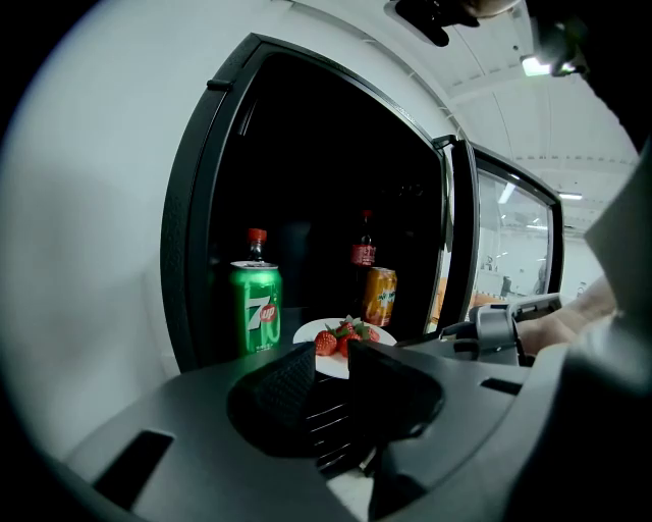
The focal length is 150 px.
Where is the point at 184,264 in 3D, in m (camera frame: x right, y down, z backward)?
(-0.095, 0.002, -0.081)

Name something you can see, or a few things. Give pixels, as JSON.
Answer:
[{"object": "plate", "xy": [312, 334]}, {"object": "glass fridge door", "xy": [506, 255]}]

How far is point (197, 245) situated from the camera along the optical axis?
84 millimetres

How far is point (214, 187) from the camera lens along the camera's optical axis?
8.3 cm

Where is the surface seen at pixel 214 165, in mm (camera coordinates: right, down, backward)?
(-76, -65, -80)

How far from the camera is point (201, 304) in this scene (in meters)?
0.089

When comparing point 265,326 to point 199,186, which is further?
point 265,326

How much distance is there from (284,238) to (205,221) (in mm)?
246

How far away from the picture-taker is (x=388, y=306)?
10.59 inches

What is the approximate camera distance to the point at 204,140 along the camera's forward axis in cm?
7.3

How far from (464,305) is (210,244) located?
32.6cm

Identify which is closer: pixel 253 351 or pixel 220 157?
pixel 220 157

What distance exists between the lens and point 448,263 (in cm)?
25.3

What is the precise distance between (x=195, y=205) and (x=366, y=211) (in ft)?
1.031

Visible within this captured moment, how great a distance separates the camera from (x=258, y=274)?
14.3 centimetres

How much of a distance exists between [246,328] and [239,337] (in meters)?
0.014

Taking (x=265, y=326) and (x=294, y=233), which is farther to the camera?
(x=294, y=233)

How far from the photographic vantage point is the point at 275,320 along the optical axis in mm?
157
